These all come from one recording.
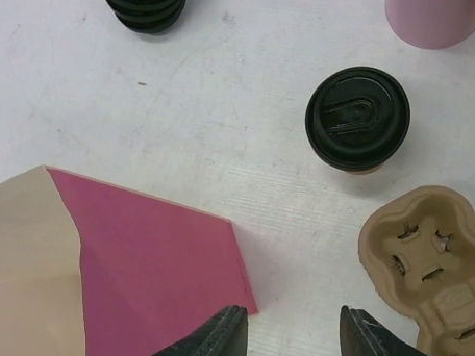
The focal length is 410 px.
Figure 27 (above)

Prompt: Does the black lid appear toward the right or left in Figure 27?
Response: right

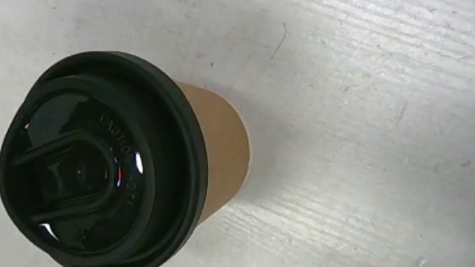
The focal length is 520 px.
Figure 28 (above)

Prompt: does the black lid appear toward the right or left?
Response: left

